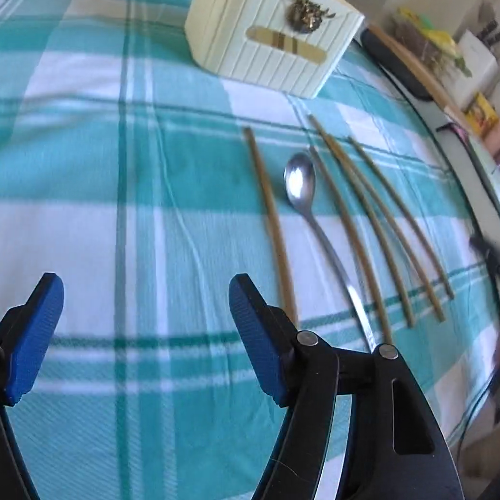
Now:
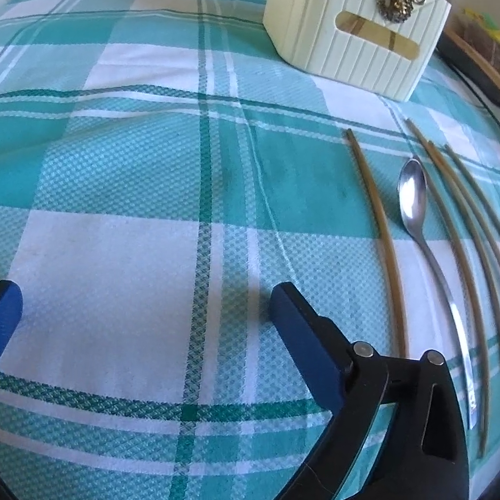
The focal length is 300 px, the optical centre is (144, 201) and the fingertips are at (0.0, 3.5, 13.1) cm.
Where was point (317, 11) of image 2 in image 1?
[229, 25]
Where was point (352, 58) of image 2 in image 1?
[260, 64]
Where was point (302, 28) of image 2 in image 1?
[215, 39]
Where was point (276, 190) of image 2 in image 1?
[178, 179]
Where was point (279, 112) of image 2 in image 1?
[186, 114]
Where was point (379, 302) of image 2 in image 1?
[266, 265]
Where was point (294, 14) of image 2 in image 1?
[209, 27]
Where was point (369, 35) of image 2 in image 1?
[278, 44]
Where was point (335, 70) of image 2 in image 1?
[243, 74]
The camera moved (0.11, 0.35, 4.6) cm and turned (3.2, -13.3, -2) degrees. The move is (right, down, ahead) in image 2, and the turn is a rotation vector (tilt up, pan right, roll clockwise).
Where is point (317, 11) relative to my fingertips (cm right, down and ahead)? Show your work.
Match in image 1: (229, 25)
Lens distortion: too large to triangulate
Estimated depth ≈ 17.0 cm
Right of the camera ≈ 13.5 cm
Down from the camera ≈ -14.8 cm
Offset = (right, down, depth) - fingertips = (13.5, -14.8, 17.0) - (0.0, 3.5, 13.1) = (13.5, -18.3, 3.9) cm
Between the fingers? no
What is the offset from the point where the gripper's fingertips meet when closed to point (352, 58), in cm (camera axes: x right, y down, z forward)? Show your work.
Match in image 1: (260, 64)
Lens distortion: too large to triangulate
Estimated depth ≈ 18.8 cm
Right of the camera ≈ 17.8 cm
Down from the camera ≈ -12.2 cm
Offset = (right, down, depth) - fingertips = (17.8, -12.2, 18.8) - (0.0, 3.5, 13.1) = (17.8, -15.7, 5.7) cm
Between the fingers? no
